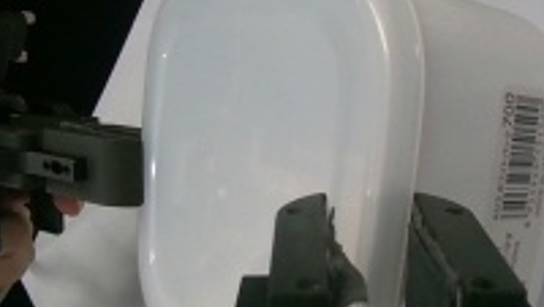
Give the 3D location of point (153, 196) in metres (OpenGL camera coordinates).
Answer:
(-0.040, -0.015, -0.208)

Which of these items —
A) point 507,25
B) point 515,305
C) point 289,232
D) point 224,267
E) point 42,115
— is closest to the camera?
point 515,305

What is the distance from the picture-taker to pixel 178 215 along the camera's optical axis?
0.630 feet

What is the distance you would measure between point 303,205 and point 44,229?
19.9 centimetres

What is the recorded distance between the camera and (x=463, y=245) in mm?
82

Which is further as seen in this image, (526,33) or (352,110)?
(526,33)

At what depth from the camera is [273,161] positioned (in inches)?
5.62

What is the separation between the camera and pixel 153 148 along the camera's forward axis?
0.209 meters

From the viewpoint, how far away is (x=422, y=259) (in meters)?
0.088

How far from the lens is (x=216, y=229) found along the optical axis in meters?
0.172

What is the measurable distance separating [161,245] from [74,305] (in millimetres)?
250

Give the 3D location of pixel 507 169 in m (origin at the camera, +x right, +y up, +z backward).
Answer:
(0.052, -0.004, -0.127)

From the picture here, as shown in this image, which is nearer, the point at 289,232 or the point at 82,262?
the point at 289,232

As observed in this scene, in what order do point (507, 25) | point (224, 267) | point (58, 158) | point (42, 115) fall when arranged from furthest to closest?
point (42, 115)
point (58, 158)
point (224, 267)
point (507, 25)

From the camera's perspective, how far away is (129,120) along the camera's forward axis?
18.43 inches

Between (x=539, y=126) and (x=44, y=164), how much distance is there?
166 mm

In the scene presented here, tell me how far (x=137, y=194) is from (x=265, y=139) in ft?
0.257

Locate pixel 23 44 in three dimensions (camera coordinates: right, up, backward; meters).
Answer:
(-0.113, 0.049, -0.287)

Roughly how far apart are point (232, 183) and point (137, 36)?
1.292ft

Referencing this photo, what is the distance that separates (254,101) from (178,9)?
0.060 m

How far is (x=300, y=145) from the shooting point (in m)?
0.128

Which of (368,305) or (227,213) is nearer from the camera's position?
(368,305)

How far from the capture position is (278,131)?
0.141 m
